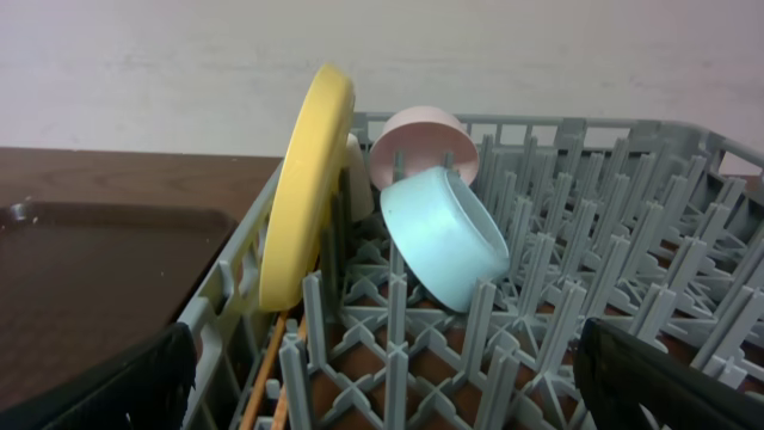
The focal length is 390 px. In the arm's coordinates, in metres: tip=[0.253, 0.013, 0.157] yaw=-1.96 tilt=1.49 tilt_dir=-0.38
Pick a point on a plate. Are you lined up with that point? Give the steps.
Plate: at (305, 179)
Where the gripper would land if it went straight down: below the image
Offset right in the image ≈ -0.041 m
Offset up in the image ≈ 0.124 m
Image right, in the arm's axes = (cos(yaw), sin(yaw)) = (cos(-1.96), sin(-1.96)) = (-0.379, -0.925)
Image up, in the arm's axes = (-sin(yaw), cos(yaw)) = (0.925, -0.379)
Move = offset right × image right + offset up × image up = -0.041 × (-0.379, -0.925) + 0.124 × (0.925, -0.379) = (0.130, -0.009) m
New position = tip + move = (0.253, 0.013) + (0.130, -0.009) = (0.383, 0.004) m
Length of the move = √(0.130² + (-0.009)²) = 0.130 m
Lined up (within 0.02 m)? 0.130 ≥ 0.02, so no
